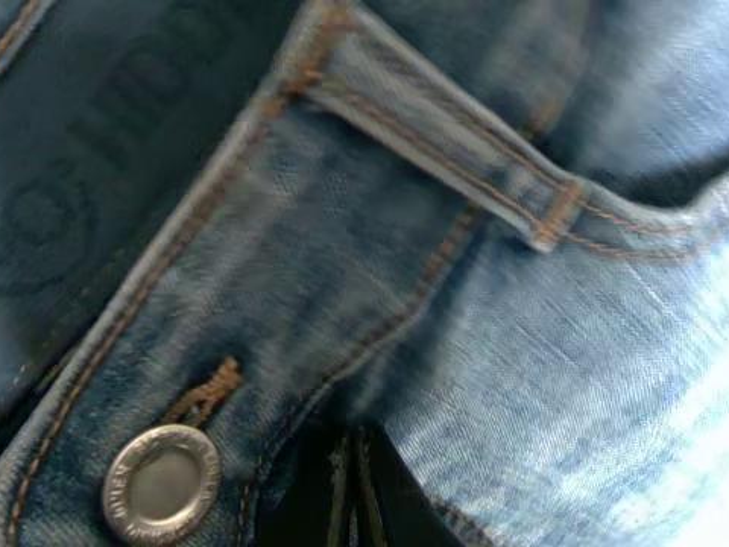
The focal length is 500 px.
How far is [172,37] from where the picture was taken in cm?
6.9

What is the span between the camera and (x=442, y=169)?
86 mm

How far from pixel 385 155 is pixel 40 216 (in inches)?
2.11

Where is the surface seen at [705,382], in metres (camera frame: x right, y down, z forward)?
(0.079, 0.025, 0.115)

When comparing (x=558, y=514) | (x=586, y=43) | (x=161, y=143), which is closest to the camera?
(x=161, y=143)

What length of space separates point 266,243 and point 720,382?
4.34 inches

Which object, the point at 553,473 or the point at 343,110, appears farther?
the point at 553,473

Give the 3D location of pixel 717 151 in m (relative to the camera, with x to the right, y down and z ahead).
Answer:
(0.073, -0.025, 0.104)

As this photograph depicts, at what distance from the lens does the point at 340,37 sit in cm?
7.4

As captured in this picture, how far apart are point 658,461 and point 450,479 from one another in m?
0.056

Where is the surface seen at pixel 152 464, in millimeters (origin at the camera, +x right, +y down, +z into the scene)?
(-35, 32, 80)

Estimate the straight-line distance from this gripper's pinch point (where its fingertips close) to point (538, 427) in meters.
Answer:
0.041

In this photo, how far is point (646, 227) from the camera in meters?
0.101

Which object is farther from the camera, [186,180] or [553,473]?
[553,473]

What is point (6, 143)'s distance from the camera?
6.7 centimetres

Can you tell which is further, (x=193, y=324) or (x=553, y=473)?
(x=553, y=473)

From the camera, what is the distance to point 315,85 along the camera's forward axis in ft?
0.248

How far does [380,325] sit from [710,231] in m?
0.075

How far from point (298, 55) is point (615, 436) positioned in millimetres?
102

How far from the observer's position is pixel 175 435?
8.1 centimetres

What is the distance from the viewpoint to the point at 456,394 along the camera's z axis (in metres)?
0.097

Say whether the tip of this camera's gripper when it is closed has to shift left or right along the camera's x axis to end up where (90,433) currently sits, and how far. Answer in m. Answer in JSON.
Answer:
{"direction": "left", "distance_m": 0.040}

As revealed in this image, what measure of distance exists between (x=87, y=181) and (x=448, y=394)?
72 millimetres

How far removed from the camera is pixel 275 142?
77 millimetres

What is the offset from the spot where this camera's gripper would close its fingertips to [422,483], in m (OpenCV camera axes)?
(0.016, 0.009, 0.005)

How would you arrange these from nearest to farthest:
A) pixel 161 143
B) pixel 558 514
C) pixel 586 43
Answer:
pixel 161 143
pixel 586 43
pixel 558 514

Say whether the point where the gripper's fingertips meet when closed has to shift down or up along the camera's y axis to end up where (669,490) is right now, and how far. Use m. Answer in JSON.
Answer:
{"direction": "down", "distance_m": 0.020}
